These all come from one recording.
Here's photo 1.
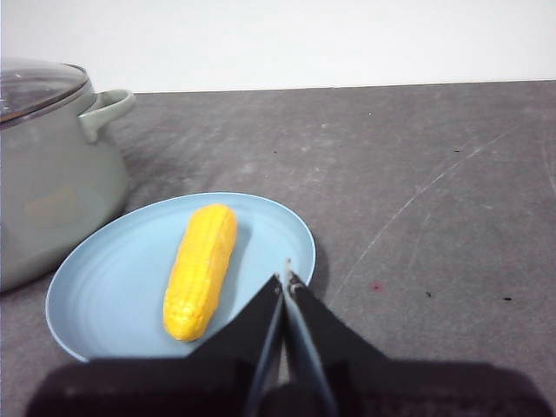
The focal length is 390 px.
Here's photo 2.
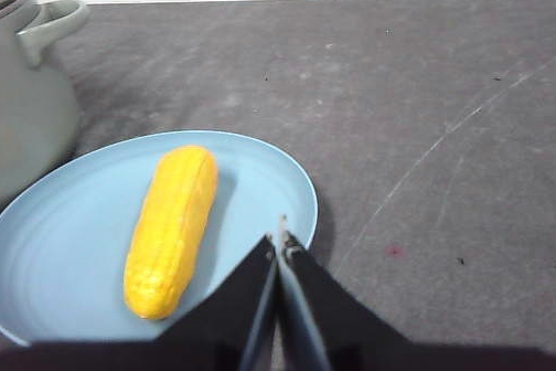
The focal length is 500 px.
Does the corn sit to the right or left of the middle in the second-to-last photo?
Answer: Left
